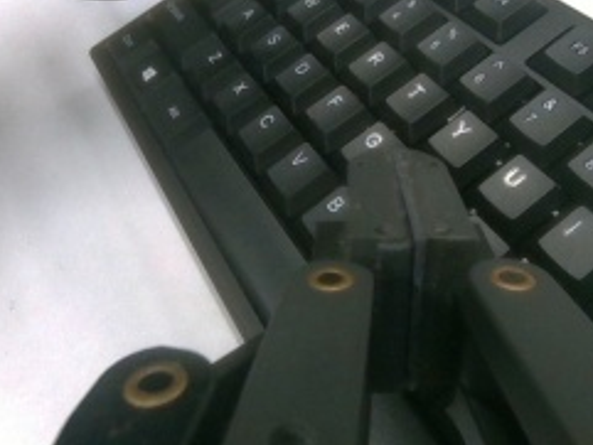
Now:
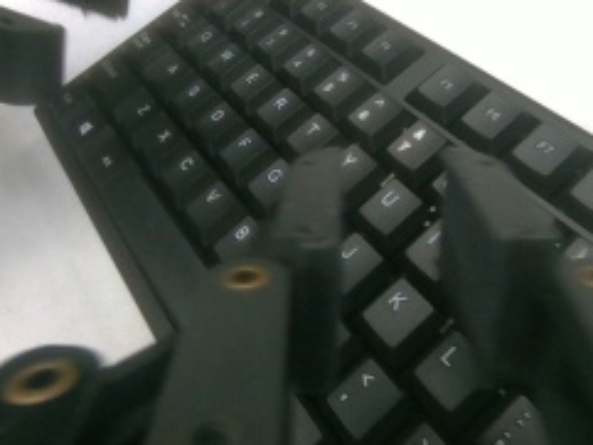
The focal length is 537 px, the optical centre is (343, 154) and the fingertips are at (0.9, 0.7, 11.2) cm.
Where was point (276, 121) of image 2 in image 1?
[372, 79]
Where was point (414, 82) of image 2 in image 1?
[538, 44]
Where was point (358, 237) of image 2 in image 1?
[475, 220]
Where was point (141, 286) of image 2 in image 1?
[212, 254]
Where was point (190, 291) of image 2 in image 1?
[273, 272]
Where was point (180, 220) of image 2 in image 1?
[261, 184]
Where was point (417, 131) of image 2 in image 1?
[546, 101]
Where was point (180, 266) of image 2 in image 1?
[261, 238]
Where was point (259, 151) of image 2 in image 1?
[353, 112]
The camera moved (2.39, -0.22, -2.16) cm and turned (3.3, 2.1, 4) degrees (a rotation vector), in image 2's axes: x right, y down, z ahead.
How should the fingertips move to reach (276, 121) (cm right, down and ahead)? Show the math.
Same point in image 1: (372, 79)
Lens distortion: small
With the camera's turn undone = (372, 79) rotated by (-3.3, -2.1, -4) degrees = (348, 109)
Parallax in x = 348 - 276 = 72 px
Pixels from centre = 348 - 343 = 5 px
Depth = (focal length * move right - pixels from centre * move ahead) / parallax = (537 * 2.39 - 5 * (-2.16)) / 72 = (1283.43 - (-10.8)) / 72 = 1294.23 / 72 = 18.0 cm
Right of the camera = (x - centre x) * depth / focal length = (276 - 343) * 18.0 / 537 = -2.2 cm
Down from the camera = (y - centre y) * depth / focal length = (121 - 154) * 18.0 / 537 = -1.1 cm
From the fingertips = (right, down, depth) - fingertips = (-2.2, -1.1, 18.0) - (0.9, 0.7, 11.2) = (-3.1, -1.8, 6.8) cm
Would closing now pinch that exact spot? no
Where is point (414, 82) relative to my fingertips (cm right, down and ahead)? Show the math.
Same point in image 1: (538, 44)
Lens distortion: small
With the camera's turn undone = (538, 44) rotated by (-3.3, -2.1, -4) degrees = (507, 65)
Parallax in x = 507 - 414 = 93 px
Pixels from centre = 507 - 343 = 164 px
Depth = (focal length * move right - pixels from centre * move ahead) / parallax = (537 * 2.39 - 164 * (-2.16)) / 93 = (1283.43 - (-354.24)) / 93 = 1637.67 / 93 = 17.6 cm
Right of the camera = (x - centre x) * depth / focal length = (414 - 343) * 17.6 / 537 = 2.3 cm
Down from the camera = (y - centre y) * depth / focal length = (82 - 154) * 17.6 / 537 = -2.4 cm
From the fingertips = (right, down, depth) - fingertips = (2.3, -2.4, 17.6) - (0.9, 0.7, 11.2) = (1.4, -3.1, 6.4) cm
Would closing now pinch that exact spot? no
